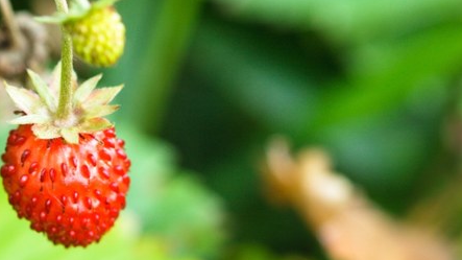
Estimate the distance that separates the dry brown leaf at pixel (358, 231) and the ripe red strawberry at pixel (65, 164). 11.0 cm
Please verify whether the lens is less than 55 cm from the dry brown leaf at pixel (358, 231). yes
Estimate the camera's range to the ripe red strawberry at pixel (65, 164). 17.4 cm
Which sits in front relative to the camera, pixel (77, 47) or pixel (214, 37)? pixel (77, 47)
For this image, determine the depth of pixel (208, 158). 32.6 cm
Range to pixel (299, 2)? 36.0 cm
